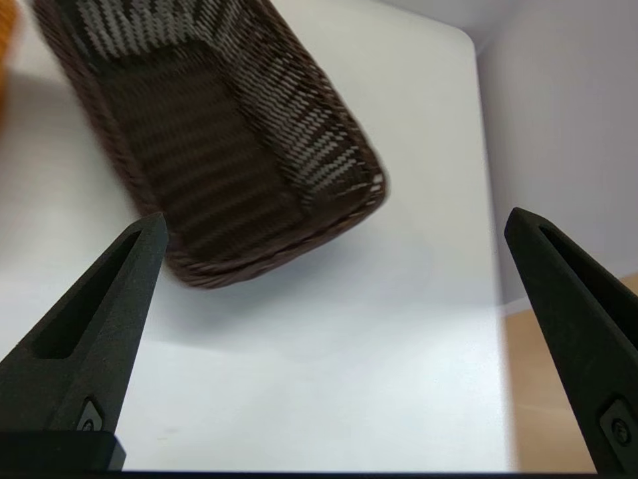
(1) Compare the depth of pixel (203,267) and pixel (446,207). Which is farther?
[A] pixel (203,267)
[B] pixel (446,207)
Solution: [B] pixel (446,207)
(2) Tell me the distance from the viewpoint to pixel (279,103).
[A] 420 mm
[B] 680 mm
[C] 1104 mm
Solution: [A] 420 mm
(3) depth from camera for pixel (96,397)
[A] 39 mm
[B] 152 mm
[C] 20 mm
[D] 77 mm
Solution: [D] 77 mm
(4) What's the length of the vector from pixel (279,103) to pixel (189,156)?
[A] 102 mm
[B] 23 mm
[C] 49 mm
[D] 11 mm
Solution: [A] 102 mm
